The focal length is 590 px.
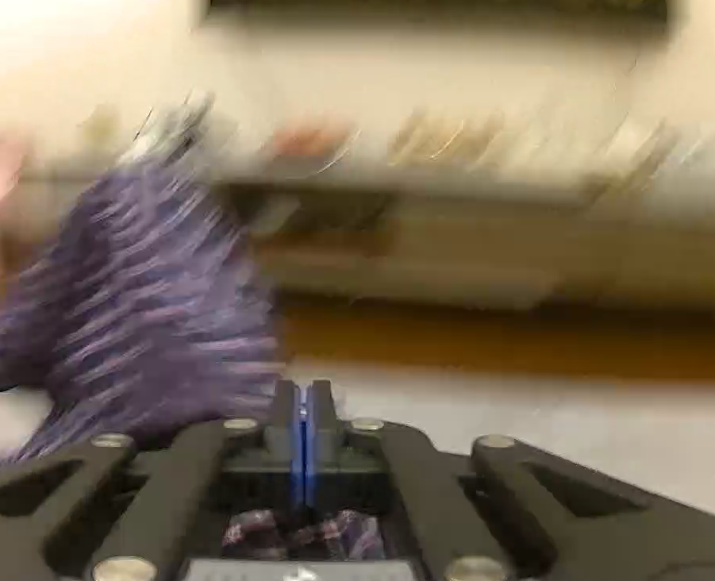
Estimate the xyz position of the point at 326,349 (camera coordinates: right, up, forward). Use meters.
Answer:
(-0.077, -0.150, 1.493)

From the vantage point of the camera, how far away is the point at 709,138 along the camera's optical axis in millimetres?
1553

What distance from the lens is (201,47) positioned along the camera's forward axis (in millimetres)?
1753

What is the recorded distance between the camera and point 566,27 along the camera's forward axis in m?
1.58

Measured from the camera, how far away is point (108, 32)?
5.780 ft

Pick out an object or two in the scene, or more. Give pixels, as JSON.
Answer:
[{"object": "shirt", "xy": [132, 310]}]

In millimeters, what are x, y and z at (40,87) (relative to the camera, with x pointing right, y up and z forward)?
(-1162, 748, 1866)

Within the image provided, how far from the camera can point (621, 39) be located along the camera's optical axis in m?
1.56

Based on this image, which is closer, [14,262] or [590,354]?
[590,354]

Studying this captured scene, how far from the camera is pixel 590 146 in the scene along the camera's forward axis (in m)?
1.64

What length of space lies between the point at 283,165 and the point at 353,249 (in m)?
0.30

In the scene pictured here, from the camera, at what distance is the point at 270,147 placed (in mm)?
1621

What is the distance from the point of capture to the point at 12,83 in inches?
73.61

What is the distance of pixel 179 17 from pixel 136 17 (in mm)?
163

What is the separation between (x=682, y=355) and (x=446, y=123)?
3.227 feet

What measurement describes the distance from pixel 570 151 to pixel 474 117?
1.026 ft
